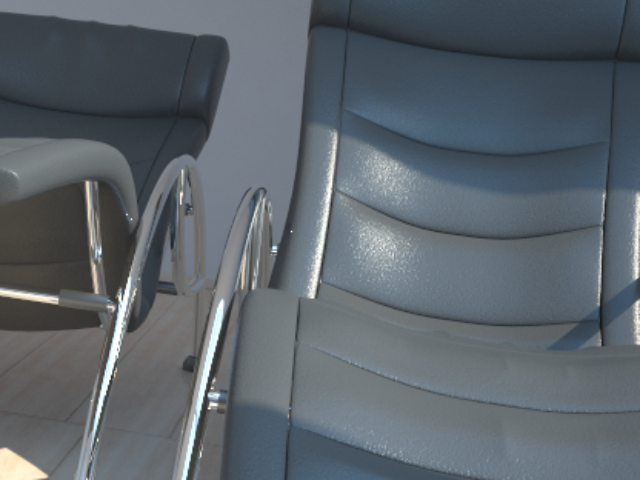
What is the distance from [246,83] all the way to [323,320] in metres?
3.59

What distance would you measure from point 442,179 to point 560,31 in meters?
0.44

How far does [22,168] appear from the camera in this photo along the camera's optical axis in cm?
183

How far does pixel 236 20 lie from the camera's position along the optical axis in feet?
17.5

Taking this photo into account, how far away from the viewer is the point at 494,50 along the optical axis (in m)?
2.95

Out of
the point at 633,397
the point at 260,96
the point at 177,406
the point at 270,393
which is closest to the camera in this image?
the point at 270,393

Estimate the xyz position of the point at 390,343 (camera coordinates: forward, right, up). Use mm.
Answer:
(1852, 92, -139)

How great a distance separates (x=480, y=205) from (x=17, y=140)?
1015 millimetres

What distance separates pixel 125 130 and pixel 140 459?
924 millimetres

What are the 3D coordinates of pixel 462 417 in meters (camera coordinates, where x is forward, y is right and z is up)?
(1.72, 0.17, -0.22)

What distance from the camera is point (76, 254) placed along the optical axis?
2.62m

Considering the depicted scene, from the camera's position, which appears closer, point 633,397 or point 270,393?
point 270,393

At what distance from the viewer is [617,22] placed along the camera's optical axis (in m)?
2.92

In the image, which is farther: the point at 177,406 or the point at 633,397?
the point at 177,406

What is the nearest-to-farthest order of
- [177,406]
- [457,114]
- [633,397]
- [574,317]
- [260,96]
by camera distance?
[633,397] → [574,317] → [457,114] → [177,406] → [260,96]

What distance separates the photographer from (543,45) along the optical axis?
2.94 metres

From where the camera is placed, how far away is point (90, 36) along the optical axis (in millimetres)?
3599

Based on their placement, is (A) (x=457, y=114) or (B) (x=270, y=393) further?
(A) (x=457, y=114)

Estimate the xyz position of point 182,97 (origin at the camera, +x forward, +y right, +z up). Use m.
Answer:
(3.52, -0.36, 0.37)

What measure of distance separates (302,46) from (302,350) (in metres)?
3.68

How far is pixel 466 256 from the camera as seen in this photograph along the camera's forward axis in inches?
106

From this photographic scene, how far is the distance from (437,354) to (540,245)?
0.88 m

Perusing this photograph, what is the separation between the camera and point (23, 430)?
3042mm
